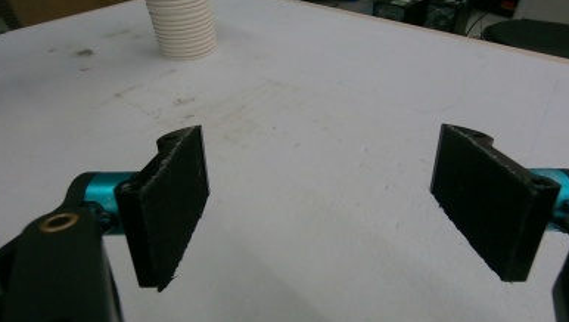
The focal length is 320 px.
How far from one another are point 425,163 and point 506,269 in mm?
174

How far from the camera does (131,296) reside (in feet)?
0.572

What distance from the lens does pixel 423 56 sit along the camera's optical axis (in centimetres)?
38.0

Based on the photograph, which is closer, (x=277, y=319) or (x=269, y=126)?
(x=277, y=319)

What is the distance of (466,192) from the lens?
93 millimetres

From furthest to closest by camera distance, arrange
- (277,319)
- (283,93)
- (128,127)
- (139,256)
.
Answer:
(283,93) > (128,127) > (277,319) > (139,256)

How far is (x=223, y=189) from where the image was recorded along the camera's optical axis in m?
0.231

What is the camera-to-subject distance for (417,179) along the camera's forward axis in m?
0.229

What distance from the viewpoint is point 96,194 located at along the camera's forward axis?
83 millimetres

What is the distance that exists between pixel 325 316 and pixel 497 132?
219 millimetres

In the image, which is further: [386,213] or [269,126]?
[269,126]

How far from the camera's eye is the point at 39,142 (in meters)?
0.284

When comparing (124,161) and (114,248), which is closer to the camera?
(114,248)

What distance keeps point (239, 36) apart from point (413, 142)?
12.00 inches

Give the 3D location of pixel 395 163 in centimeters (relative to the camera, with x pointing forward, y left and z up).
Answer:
(24.3, -8.5, -0.2)

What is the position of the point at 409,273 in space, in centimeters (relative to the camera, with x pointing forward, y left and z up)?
(17.5, -6.9, -6.3)

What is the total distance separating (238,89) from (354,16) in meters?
0.270

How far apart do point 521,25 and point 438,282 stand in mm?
1206

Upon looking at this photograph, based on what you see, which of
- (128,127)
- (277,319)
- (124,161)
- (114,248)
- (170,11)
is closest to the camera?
(277,319)

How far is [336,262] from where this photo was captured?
18.3 cm

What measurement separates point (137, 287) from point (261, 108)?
187 millimetres

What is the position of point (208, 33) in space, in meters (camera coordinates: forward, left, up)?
(0.403, 0.094, 0.159)

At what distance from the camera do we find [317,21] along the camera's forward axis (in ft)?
1.606
